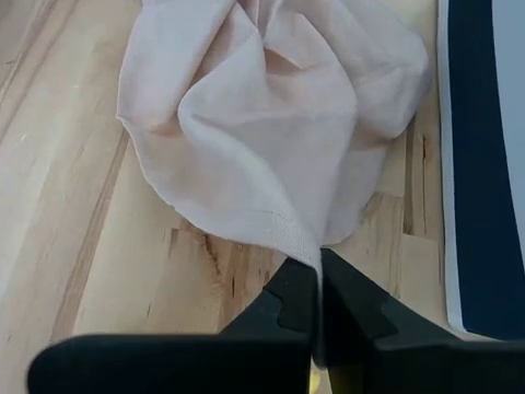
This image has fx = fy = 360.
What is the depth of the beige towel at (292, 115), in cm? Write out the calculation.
Physical size ≈ 21.0 cm
Endpoints: (125, 61), (387, 147)
Size in the image = √((387 - 125)² + (147 - 61)²) = 276 px
Distance = focal length · physical size / size in the image = 360 · 21.0 / 276 = 27.4 cm
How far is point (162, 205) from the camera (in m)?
0.253
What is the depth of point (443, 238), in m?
0.298
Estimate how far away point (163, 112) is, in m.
0.231
